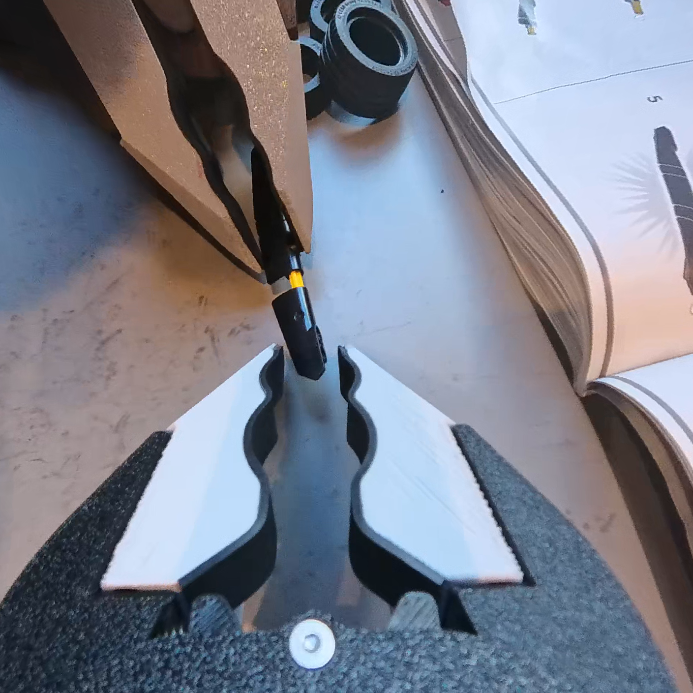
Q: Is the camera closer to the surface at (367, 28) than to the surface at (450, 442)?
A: no
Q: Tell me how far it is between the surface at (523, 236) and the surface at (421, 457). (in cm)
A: 12.3 cm
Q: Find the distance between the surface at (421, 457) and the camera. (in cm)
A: 8.7 cm
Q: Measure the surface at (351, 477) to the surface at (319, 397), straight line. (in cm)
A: 3.4 cm
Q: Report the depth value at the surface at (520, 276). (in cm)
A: 18.1 cm
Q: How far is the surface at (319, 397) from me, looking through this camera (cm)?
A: 15.8 cm
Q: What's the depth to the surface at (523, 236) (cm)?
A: 17.4 cm
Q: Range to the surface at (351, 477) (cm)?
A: 14.6 cm
